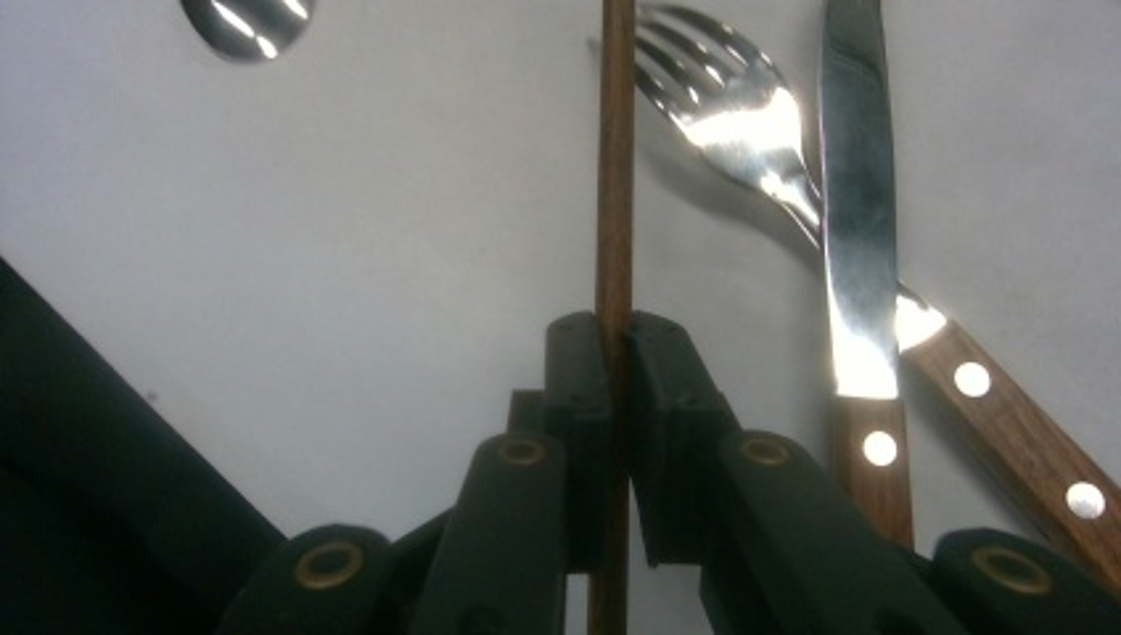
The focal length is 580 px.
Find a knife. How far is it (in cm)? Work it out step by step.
Position in the image: (857, 162)
Opposite edges: (826, 276), (894, 272)
Apparent span = √((894 − 826)² + (276 − 272)²) = 68 px
Real span ≈ 1.3 cm
Depth = focal length × real span / apparent span = 580 × 1.3 / 68 = 11.1 cm
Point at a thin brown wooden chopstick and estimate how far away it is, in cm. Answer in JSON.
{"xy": [617, 62], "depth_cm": 11.2}
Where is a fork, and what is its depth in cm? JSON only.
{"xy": [709, 83], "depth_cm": 12.4}
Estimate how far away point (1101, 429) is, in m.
0.112
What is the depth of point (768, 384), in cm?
12.4
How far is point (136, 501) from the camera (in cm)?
14.4
